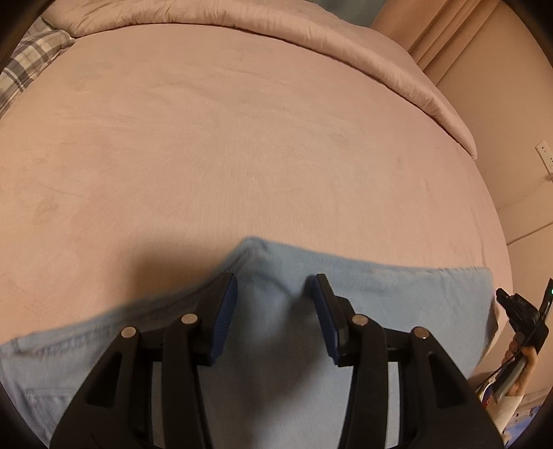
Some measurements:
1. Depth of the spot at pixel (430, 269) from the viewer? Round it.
Approximately 19 centimetres.
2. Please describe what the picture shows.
The picture shows a blue cloth item spread over a pale pink, padded surface resembling a bed, with black gripper jaws in the foreground and a hand holding a similar black device at the right.
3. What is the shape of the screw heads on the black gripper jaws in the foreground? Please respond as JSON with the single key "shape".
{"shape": "round"}
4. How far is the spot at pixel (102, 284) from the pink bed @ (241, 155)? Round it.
My estimate is 15 centimetres.
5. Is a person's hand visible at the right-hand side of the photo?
Yes, it is.
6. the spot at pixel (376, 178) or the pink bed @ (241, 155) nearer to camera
That would be the pink bed @ (241, 155).
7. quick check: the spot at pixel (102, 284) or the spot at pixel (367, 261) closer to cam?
Looks like the spot at pixel (102, 284).
